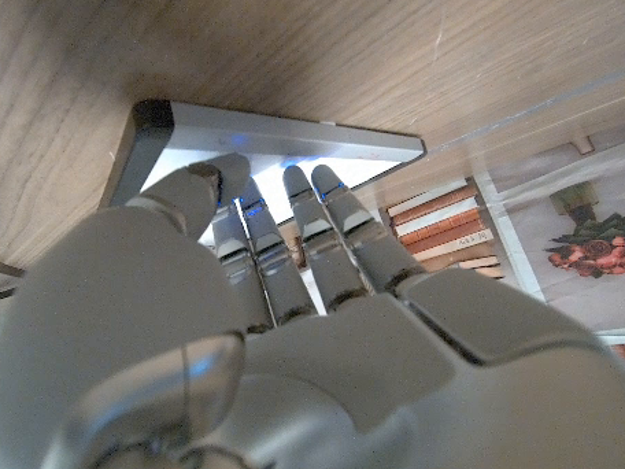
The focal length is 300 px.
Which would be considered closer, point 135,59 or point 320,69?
point 135,59

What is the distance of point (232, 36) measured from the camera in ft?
0.306

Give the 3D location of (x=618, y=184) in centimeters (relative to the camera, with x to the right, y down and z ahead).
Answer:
(37.6, -5.7, 46.3)

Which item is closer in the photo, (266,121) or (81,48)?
(81,48)

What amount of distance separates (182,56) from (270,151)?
59 millimetres

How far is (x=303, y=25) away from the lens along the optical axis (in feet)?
0.330

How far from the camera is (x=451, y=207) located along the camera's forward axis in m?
0.551

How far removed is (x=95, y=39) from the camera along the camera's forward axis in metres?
0.075

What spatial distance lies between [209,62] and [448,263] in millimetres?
529

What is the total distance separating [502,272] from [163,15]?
552 millimetres

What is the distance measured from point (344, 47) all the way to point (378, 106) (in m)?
0.063

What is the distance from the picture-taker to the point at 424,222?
571 mm

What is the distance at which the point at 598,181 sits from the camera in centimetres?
47.1

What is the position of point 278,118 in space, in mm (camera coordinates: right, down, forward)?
(-16, -49, 141)

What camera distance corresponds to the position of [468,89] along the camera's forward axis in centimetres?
19.6

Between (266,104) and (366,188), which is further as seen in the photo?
(366,188)

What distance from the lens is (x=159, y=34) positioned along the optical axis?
0.271ft

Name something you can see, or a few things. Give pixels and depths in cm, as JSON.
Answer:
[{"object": "whiteboard", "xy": [278, 147], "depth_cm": 14.6}]
